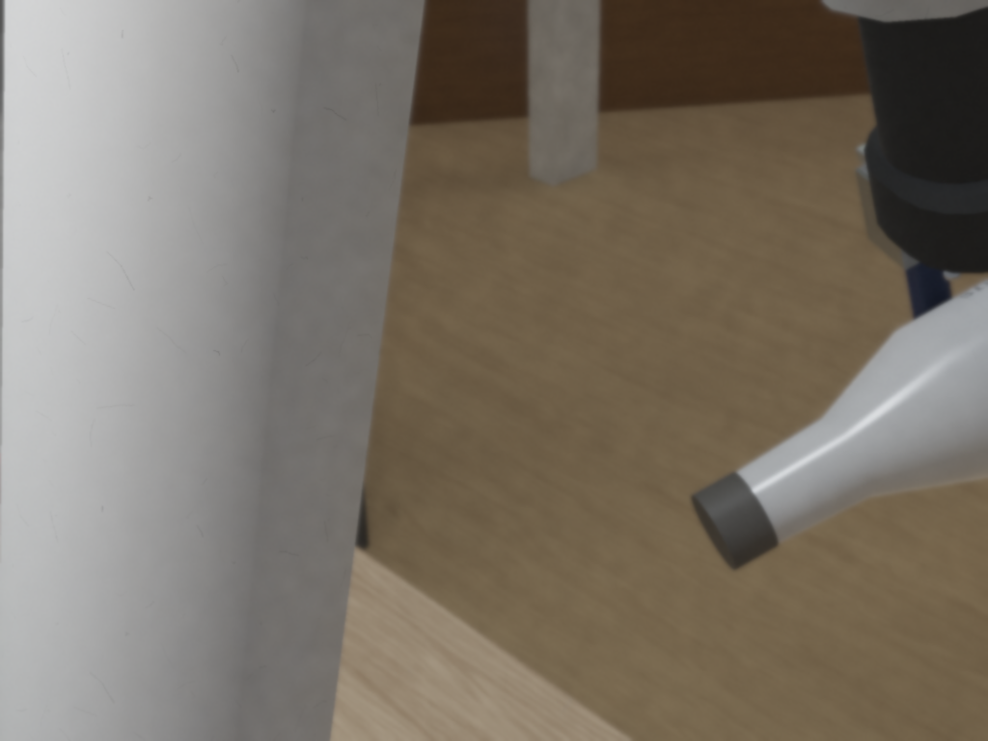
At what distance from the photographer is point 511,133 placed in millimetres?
3885

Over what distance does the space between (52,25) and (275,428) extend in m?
0.082

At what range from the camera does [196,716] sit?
28.3cm

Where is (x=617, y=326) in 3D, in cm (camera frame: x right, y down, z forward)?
(25.9, -9.2, 289.8)

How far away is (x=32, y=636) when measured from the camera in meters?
0.284

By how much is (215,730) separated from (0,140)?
28.57 inches

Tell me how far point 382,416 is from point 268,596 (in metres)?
2.340

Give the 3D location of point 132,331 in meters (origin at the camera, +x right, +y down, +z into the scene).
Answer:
(-0.065, -0.007, 0.247)

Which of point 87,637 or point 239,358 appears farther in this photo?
point 87,637

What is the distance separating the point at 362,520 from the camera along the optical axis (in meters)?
2.225

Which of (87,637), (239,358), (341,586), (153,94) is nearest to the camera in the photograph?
(153,94)

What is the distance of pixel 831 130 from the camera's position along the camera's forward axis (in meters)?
3.855

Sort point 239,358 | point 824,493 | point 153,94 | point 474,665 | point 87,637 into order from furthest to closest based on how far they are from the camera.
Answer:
1. point 474,665
2. point 824,493
3. point 87,637
4. point 239,358
5. point 153,94

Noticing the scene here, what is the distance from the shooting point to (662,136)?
3.842 metres

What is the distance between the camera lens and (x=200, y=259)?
0.241m

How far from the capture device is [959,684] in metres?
1.964

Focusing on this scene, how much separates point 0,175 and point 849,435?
2.179 feet

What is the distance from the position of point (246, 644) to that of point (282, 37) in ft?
0.403

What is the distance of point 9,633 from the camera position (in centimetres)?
29.5

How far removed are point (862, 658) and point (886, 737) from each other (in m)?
0.157

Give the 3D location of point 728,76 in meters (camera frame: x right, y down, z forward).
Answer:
(0.685, -0.857, 4.016)

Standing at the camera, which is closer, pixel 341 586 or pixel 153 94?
pixel 153 94
